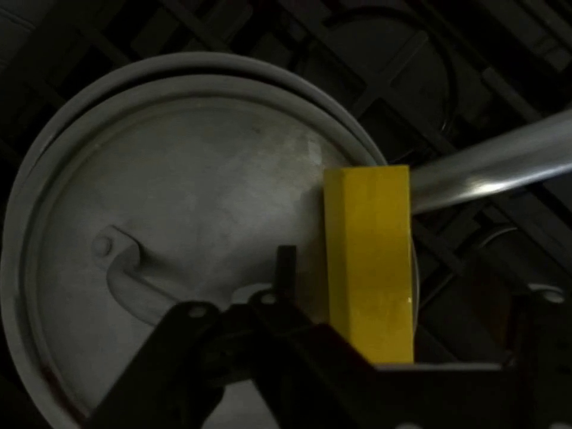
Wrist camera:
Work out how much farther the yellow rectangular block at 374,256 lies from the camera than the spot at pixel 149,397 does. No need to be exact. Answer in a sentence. That's about 0.07 m.
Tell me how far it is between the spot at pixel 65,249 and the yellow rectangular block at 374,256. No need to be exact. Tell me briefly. Just about 0.14 m.
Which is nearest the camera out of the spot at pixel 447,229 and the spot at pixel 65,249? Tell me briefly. the spot at pixel 65,249
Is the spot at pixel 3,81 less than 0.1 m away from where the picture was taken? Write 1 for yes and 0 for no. 0
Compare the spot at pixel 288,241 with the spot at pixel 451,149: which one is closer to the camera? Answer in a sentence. The nearer one is the spot at pixel 288,241.
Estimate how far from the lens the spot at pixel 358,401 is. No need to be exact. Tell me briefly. Depth: 0.08 m.
